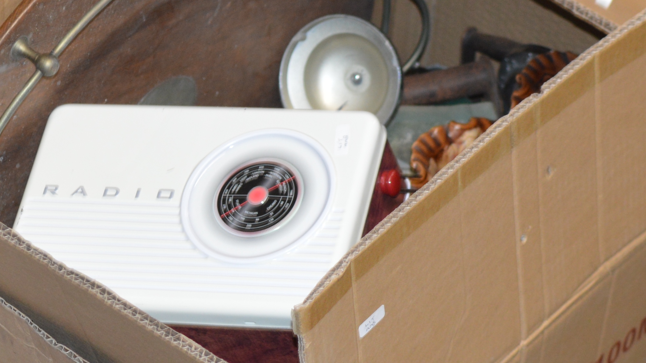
Query: Need the white radio's length. In metres, please.
Result: roughly 0.25 metres
